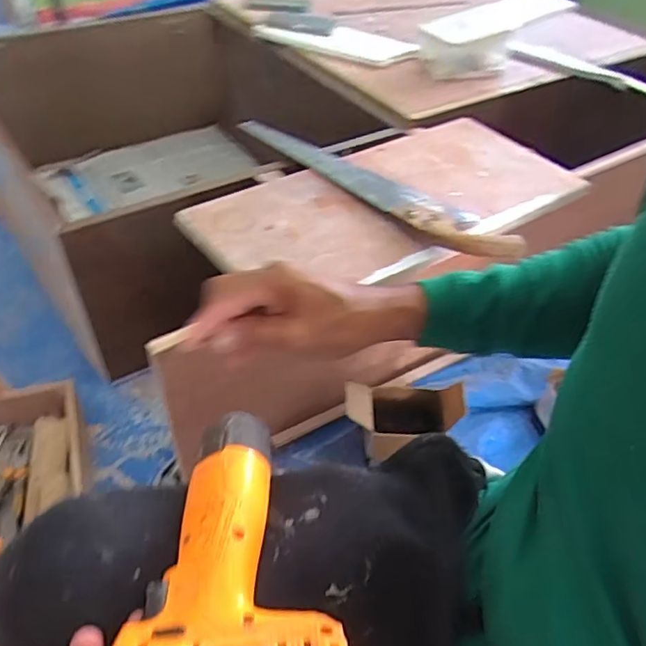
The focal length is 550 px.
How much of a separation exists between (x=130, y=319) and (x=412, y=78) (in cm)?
74.0

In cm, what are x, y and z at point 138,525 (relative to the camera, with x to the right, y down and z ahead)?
(-11.4, 12.6, 32.4)

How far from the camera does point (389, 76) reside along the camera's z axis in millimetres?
1177

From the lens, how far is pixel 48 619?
282 millimetres

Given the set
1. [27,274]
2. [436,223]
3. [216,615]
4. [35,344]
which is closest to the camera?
[216,615]

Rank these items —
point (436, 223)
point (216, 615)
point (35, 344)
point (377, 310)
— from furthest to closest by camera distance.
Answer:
point (35, 344) > point (436, 223) > point (377, 310) > point (216, 615)

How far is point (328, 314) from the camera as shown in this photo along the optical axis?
414 mm

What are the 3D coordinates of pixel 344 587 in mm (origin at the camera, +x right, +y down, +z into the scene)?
(14, 175, 343)

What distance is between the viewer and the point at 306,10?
137.6 cm

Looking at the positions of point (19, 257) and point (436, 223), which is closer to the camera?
point (436, 223)

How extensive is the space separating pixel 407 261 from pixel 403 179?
0.745ft

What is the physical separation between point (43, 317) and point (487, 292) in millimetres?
996

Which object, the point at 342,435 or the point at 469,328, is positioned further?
the point at 342,435

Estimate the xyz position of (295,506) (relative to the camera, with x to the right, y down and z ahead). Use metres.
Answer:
(-0.019, 0.128, 0.366)

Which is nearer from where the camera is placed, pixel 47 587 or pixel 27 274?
pixel 47 587

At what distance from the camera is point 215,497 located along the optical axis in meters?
0.320

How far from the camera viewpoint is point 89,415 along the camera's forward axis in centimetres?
93.1

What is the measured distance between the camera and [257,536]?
0.308 metres

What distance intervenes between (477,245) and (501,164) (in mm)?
283

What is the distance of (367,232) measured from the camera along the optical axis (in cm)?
78.9

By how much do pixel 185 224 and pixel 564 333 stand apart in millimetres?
534

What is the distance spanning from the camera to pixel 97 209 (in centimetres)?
138.1

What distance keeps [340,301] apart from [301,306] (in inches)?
1.17
